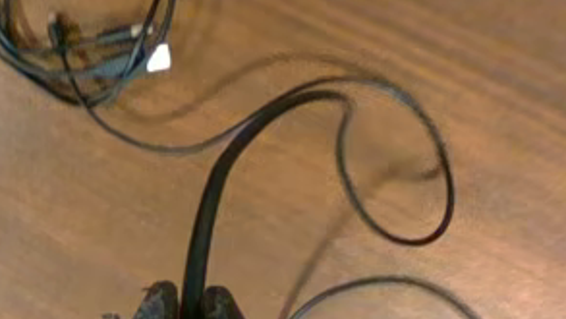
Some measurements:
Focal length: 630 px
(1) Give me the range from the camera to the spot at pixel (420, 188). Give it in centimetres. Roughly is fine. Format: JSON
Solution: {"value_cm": 36}
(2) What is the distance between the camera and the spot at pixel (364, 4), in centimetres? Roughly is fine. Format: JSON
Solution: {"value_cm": 36}
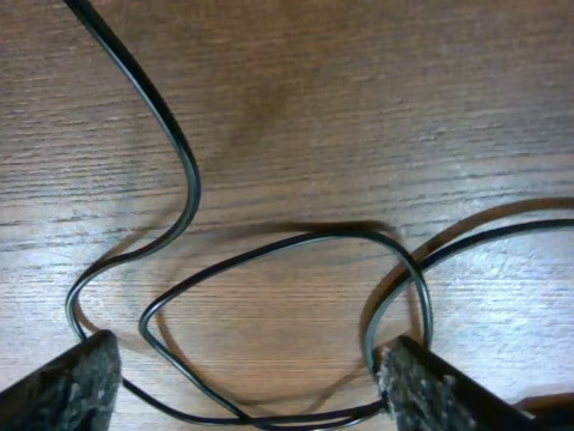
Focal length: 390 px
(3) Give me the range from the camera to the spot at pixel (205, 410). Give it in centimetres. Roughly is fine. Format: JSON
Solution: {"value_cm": 20}
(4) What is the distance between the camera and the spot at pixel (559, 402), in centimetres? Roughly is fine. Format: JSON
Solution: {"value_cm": 19}
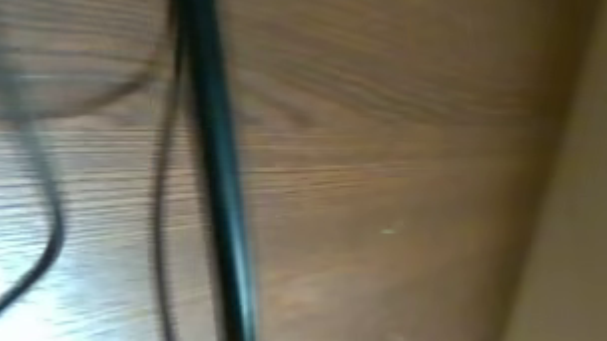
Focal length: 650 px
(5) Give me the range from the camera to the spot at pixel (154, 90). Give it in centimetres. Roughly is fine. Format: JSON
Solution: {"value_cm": 21}
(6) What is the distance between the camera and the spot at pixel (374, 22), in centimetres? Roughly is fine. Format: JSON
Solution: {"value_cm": 29}
